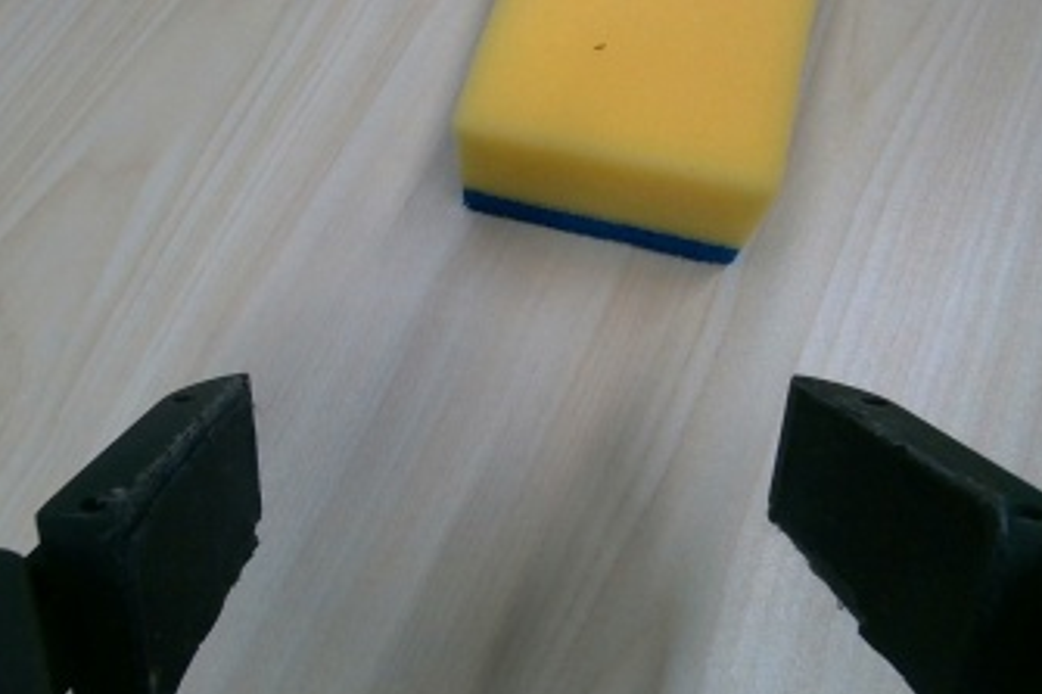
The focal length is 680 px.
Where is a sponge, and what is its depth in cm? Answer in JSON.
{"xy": [636, 116], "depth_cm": 13.9}
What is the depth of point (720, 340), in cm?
15.9
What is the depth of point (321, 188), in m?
0.182
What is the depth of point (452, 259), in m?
0.172
